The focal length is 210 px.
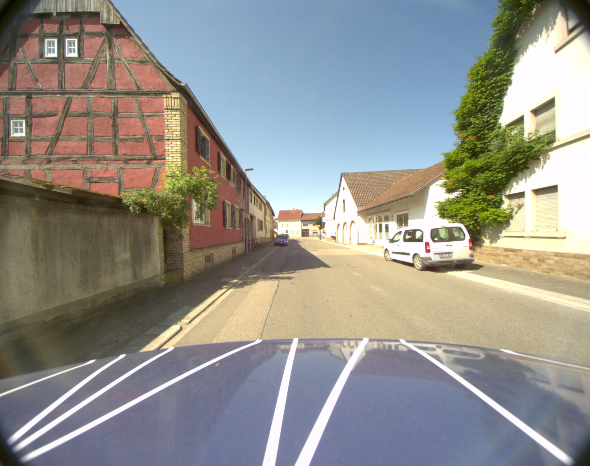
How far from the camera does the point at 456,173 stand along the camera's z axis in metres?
9.36

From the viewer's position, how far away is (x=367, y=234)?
23.8 meters

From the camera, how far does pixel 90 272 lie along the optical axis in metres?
3.78

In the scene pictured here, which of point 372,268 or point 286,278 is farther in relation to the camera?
point 372,268

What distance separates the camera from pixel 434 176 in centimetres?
1476

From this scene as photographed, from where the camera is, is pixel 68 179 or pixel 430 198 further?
pixel 430 198

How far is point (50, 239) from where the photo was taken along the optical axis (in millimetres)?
3166

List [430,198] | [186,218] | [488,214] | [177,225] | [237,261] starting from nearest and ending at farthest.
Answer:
1. [177,225]
2. [186,218]
3. [488,214]
4. [237,261]
5. [430,198]

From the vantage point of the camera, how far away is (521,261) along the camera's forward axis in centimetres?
727

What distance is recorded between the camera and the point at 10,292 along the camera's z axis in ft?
8.93

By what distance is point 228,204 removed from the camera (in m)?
12.4

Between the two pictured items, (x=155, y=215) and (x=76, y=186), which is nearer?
(x=155, y=215)

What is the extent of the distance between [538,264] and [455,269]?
7.17ft

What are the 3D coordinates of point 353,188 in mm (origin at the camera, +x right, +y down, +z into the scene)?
(7230, -5926, 26279)

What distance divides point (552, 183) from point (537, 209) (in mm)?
958

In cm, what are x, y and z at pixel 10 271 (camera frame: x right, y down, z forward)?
(-375, 47, 272)

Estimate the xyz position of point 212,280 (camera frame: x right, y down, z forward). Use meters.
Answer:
(-2.95, 1.61, 7.34)

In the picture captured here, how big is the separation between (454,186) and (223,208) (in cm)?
1118

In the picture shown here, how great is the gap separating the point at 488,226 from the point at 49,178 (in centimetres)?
1544

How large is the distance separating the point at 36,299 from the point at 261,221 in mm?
24241

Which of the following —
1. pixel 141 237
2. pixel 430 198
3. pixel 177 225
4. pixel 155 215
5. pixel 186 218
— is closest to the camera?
pixel 141 237

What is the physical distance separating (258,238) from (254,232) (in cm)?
211

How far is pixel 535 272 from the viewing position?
6.78m
